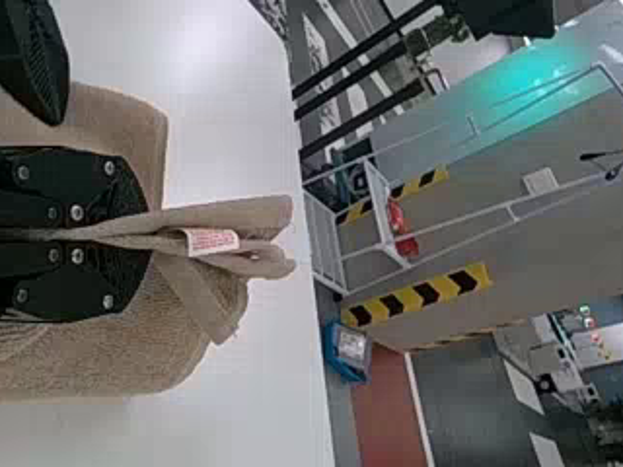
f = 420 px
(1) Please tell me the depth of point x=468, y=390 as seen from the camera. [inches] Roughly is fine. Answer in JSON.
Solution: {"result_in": 159}
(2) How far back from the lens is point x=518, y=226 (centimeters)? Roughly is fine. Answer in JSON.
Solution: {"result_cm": 198}
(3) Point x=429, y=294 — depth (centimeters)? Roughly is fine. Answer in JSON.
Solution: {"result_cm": 214}
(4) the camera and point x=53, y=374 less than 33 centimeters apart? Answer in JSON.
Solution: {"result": true}
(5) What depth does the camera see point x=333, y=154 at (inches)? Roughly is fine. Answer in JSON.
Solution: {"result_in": 114}
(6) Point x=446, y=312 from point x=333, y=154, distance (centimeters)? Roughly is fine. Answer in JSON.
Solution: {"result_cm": 126}
